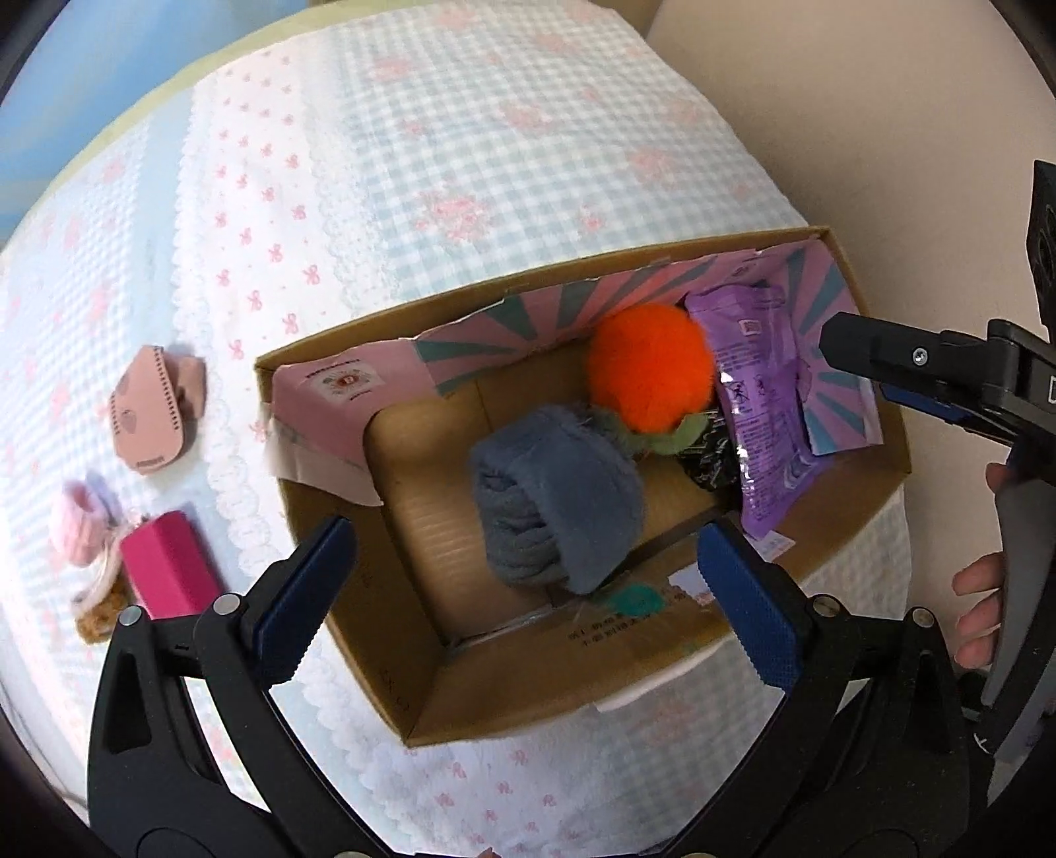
In terms of distance to the camera, between the green leaf and the grey fleece roll the larger belongs to the green leaf.
Side to side, the width of the grey fleece roll is about seven centimetres.
Measured in 3D, the distance from the green leaf @ (662, 442) to the purple pouch @ (758, 410) is seven centimetres.
